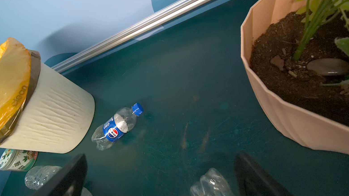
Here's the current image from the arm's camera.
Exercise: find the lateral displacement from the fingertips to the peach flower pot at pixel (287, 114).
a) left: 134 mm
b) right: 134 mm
b) right: 134 mm
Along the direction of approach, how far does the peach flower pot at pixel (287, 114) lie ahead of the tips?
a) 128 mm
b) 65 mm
b) 65 mm
